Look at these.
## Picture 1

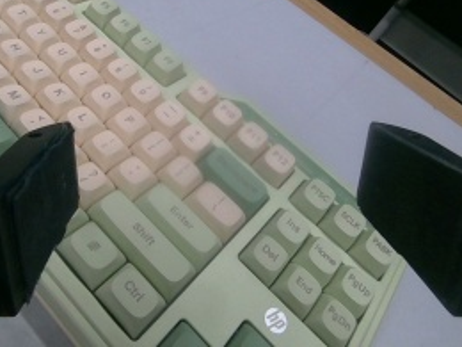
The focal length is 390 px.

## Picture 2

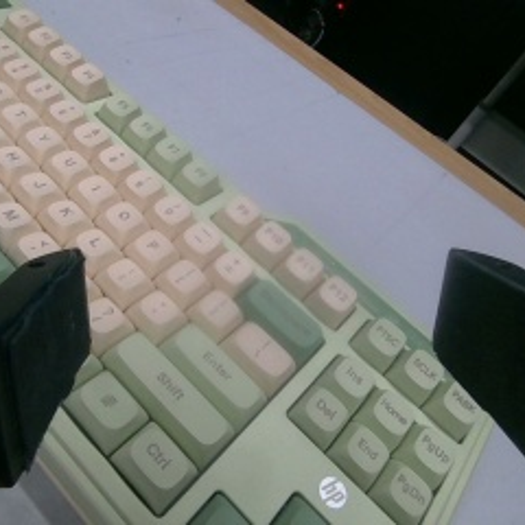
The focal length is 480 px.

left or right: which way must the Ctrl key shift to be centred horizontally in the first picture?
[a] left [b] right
b

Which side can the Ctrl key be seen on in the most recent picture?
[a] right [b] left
b

